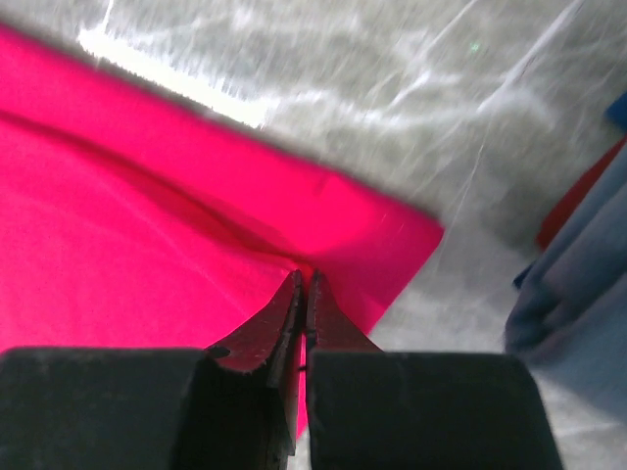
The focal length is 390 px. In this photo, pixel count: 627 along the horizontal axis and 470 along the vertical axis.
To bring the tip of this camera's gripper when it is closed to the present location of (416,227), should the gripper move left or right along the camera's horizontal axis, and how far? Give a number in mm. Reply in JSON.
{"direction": "right", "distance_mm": 41}

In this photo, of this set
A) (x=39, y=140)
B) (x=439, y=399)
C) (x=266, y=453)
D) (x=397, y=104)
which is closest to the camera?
(x=439, y=399)

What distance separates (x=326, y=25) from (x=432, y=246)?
0.278 ft

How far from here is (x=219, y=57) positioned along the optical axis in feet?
0.43

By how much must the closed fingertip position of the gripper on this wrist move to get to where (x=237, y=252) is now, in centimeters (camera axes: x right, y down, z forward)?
(-3.0, -1.0, 1.4)

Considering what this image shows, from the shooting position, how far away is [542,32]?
0.11 metres

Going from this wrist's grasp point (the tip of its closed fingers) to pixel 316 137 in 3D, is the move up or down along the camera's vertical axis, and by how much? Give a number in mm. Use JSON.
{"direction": "up", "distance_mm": 53}

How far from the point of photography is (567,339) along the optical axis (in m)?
0.07

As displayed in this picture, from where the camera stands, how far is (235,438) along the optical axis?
0.154ft

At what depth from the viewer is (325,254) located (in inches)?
6.15

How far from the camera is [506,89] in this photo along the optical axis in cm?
11.7

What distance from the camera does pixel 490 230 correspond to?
0.467 ft

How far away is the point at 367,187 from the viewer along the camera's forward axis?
0.473 feet

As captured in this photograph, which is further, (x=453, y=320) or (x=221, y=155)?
(x=453, y=320)

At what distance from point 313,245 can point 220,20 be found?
8.6 centimetres

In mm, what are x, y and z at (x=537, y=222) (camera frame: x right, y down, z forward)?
(78, -4, 137)

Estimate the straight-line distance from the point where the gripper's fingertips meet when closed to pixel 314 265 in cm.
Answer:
1.2

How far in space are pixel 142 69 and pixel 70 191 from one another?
0.220 feet

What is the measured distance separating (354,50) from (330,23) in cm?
1.1

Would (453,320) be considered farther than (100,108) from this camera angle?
Yes

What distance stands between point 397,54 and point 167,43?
3.11 inches

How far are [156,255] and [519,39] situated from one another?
0.545 ft

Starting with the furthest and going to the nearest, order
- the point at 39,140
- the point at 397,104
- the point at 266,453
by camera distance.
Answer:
the point at 39,140
the point at 397,104
the point at 266,453

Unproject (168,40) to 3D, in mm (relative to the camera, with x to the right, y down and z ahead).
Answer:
(-53, -66, 132)

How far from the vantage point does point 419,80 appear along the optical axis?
0.398 feet

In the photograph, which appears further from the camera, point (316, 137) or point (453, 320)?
point (453, 320)

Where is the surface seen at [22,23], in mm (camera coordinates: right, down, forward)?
(-110, -77, 140)
